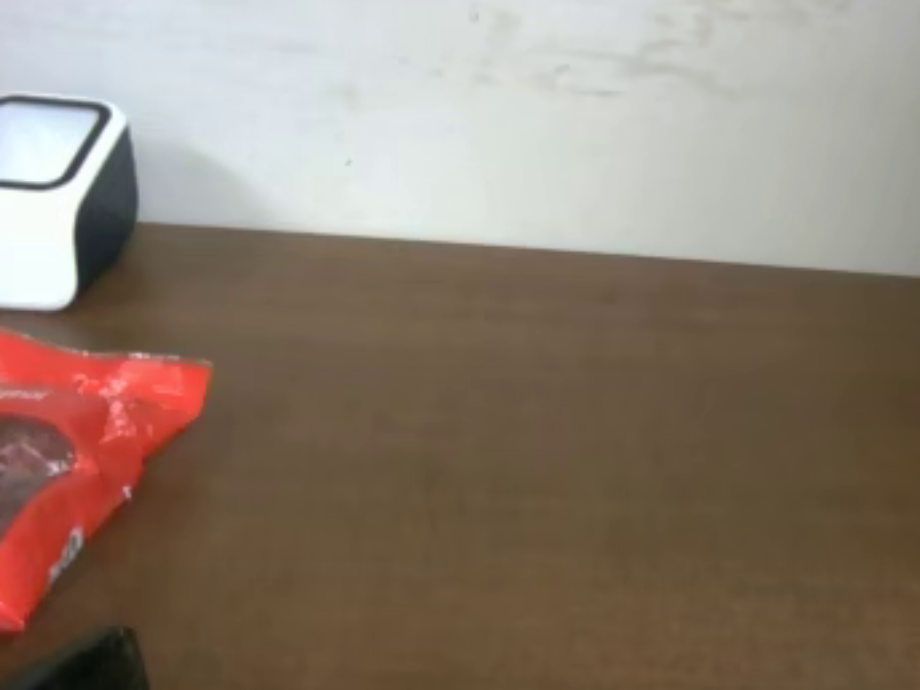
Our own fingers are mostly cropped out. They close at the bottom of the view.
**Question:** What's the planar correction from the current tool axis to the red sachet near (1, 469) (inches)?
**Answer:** 8.2 left; 3.9 down

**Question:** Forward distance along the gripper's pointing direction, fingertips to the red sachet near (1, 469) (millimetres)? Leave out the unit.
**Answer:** 197

